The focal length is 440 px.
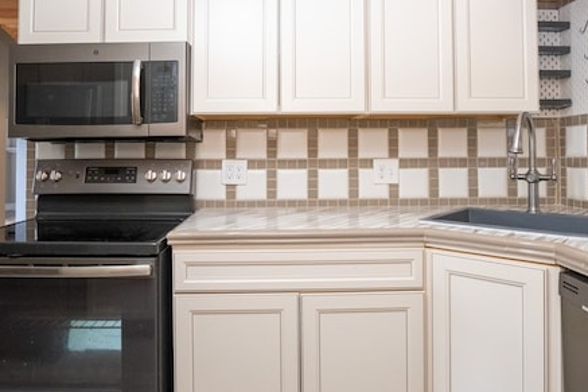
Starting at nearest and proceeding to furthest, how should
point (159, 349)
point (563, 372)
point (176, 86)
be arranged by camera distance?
point (563, 372) < point (159, 349) < point (176, 86)

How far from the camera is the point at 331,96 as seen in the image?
185cm

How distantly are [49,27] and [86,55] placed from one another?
264mm

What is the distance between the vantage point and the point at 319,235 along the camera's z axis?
1.56 meters

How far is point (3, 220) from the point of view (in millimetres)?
3247

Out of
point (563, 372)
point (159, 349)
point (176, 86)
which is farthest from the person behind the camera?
point (176, 86)

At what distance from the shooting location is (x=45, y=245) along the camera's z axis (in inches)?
60.9

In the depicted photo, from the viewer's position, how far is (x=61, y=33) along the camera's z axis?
1945mm

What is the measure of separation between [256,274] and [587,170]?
1.55m

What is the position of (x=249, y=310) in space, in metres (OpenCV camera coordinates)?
(-0.15, 0.40, 1.57)

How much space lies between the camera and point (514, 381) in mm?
1332

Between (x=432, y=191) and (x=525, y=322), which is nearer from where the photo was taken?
(x=525, y=322)

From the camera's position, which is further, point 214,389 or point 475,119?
point 475,119

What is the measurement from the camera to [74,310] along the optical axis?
156 cm

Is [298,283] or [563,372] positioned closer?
[563,372]

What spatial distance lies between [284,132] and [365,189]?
477mm

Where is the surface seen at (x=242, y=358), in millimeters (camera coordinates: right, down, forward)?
(-173, 567, 1576)

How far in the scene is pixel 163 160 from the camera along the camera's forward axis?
2133 mm

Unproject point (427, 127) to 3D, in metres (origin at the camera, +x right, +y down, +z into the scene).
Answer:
(0.66, -0.34, 2.12)

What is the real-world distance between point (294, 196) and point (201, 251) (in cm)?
68

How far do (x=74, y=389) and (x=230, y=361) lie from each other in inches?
20.2

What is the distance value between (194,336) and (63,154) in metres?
1.19

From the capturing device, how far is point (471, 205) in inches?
82.6
